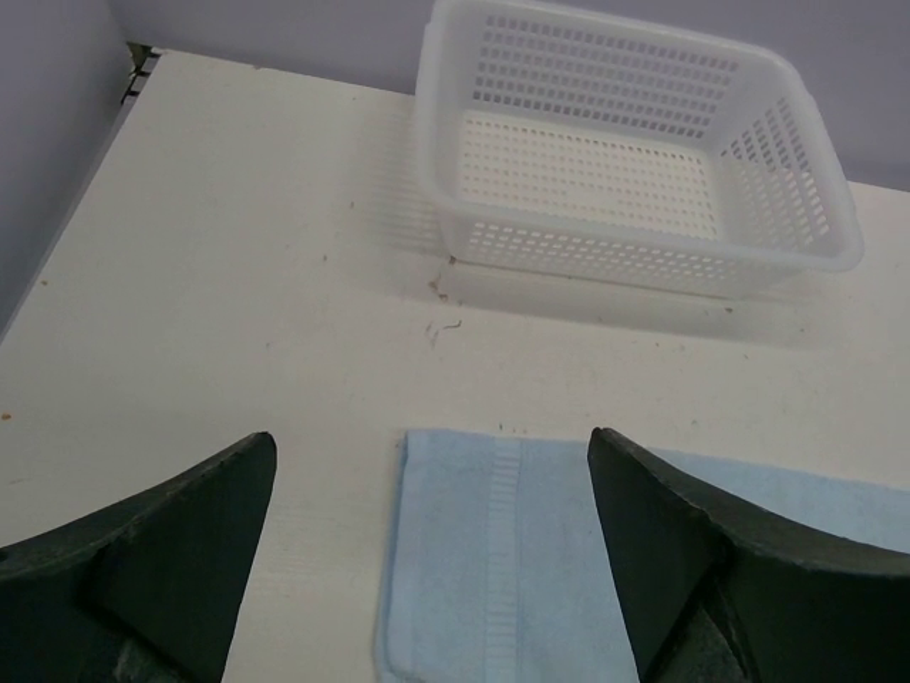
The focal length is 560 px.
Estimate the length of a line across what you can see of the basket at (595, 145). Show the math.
Real size ≈ 34.9 cm
Opposite edges: (415, 120), (843, 179)
Size in the image = √((843 - 415)² + (179 - 120)²) = 432 px
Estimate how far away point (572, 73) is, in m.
0.536
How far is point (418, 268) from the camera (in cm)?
46.7
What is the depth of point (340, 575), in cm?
34.6
